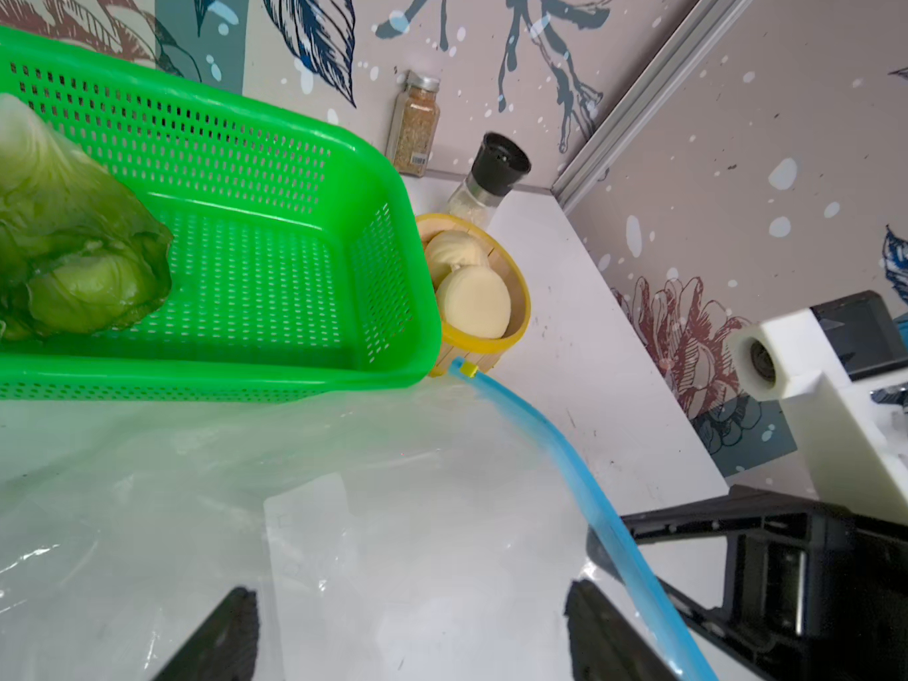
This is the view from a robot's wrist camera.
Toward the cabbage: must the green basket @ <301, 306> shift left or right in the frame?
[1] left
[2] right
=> [1] left
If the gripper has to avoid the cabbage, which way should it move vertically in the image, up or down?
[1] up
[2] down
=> [2] down
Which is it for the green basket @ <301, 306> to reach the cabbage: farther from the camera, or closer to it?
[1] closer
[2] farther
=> [1] closer
